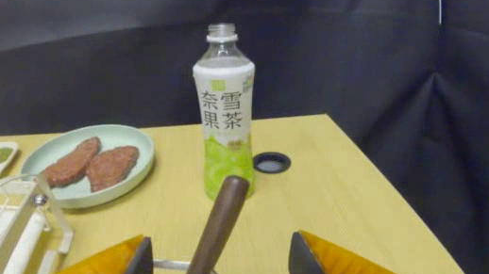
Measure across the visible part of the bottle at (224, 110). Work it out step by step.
Actual size ≈ 4.8 cm
Opposite edges: (200, 110), (251, 110)
Size in the image = 251 − 200 = 51 px
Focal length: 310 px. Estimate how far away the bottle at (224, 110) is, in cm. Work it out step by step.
Distance = focal length × actual size / size in the image = 310 × 4.8 / 51 = 29.2 cm
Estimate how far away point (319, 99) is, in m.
0.638
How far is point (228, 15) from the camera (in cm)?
55.7
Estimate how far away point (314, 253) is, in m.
0.116
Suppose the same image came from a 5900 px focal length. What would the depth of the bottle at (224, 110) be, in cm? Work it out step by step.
Distance = focal length × actual size / size in the image = 5900 × 4.8 / 51 = 555.3 cm
